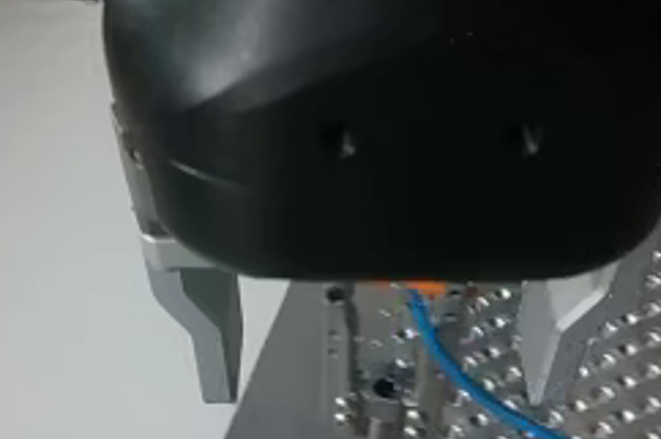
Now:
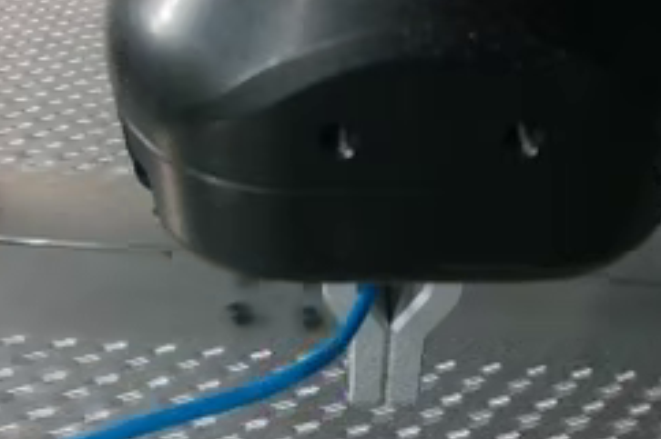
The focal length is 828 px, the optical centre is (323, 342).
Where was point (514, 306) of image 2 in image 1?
out of view
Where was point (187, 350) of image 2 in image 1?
out of view
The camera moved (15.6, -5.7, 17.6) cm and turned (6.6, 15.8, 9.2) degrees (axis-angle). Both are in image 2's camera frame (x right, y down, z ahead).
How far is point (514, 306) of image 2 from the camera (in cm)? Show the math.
In image 1: out of view, so can't triangulate
Depth by eye: about 39.0 cm
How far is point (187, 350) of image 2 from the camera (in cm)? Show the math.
In image 1: out of view, so can't triangulate
Depth by eye: about 34.5 cm
